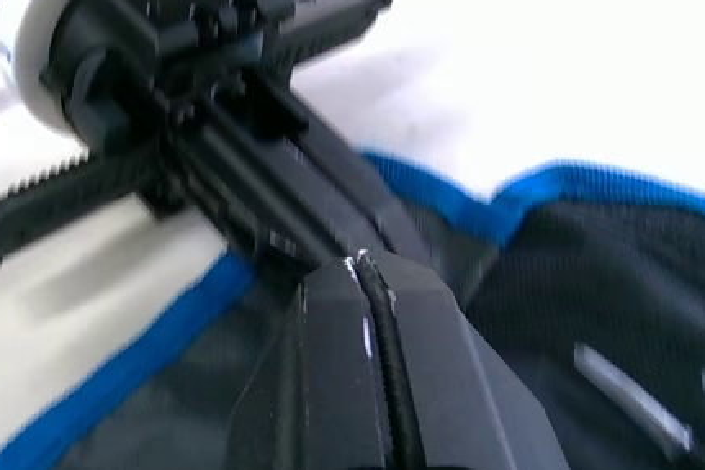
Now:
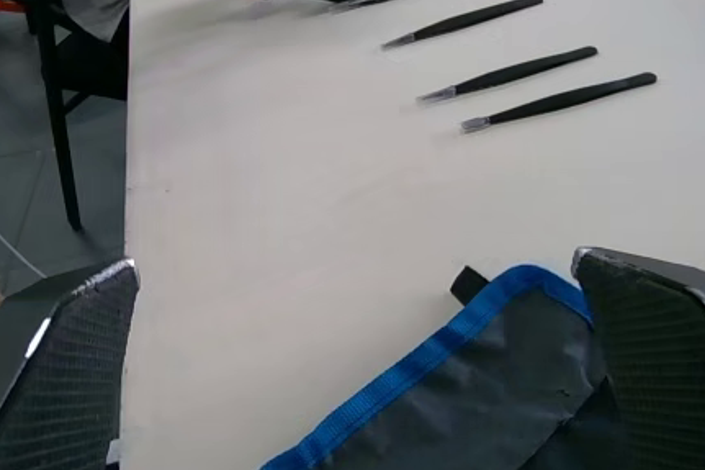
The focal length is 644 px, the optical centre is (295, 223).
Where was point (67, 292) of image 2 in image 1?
on the gripper
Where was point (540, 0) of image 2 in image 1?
out of view
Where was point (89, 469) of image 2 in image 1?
on the gripper
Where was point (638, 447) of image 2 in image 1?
on the gripper
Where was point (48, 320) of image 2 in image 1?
on the gripper
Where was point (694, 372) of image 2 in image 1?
on the gripper
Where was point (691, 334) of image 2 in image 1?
on the gripper
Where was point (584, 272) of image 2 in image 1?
on the gripper
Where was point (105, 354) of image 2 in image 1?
on the gripper
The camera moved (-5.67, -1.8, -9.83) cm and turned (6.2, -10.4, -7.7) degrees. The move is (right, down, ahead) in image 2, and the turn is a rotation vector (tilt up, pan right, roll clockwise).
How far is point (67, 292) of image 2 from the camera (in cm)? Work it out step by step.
Same point in image 1: it moves with the camera, so can't triangulate
Depth ≈ 7.8 cm
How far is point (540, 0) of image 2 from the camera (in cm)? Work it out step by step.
Same point in image 1: out of view, so can't triangulate
Depth ≈ 43.1 cm
